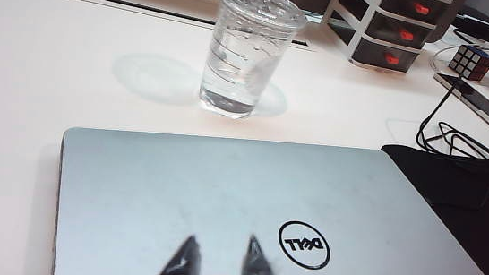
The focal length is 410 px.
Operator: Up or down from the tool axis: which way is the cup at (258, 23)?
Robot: down
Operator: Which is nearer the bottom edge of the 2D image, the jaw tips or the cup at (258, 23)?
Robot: the jaw tips
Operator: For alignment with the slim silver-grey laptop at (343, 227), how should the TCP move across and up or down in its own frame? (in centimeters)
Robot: right: 7.1 cm, down: 17.0 cm
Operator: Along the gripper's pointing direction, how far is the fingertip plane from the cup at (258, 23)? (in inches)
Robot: approximately 11.2 in
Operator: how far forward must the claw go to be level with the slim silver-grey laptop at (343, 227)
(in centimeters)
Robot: approximately 16.3 cm
